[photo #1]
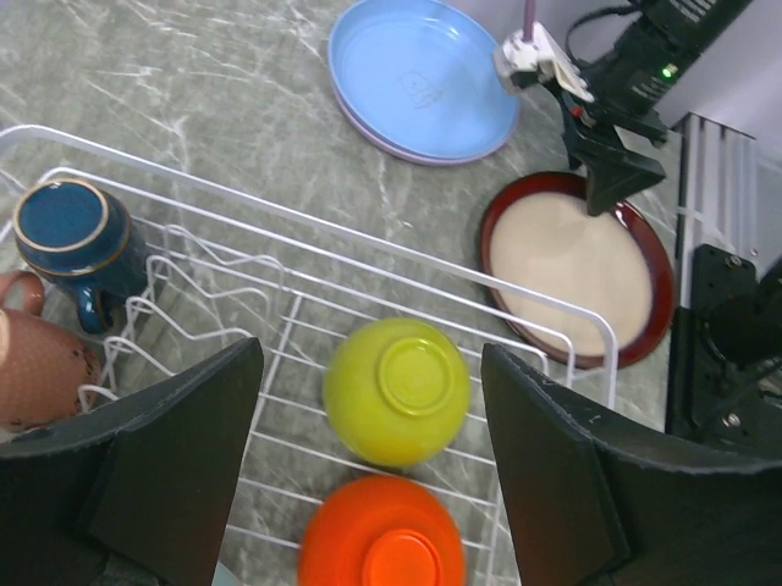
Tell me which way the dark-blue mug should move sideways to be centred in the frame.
right

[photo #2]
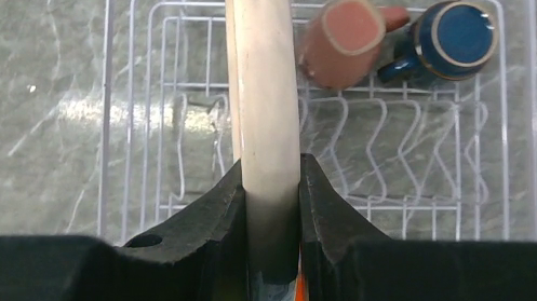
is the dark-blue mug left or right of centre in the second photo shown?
right

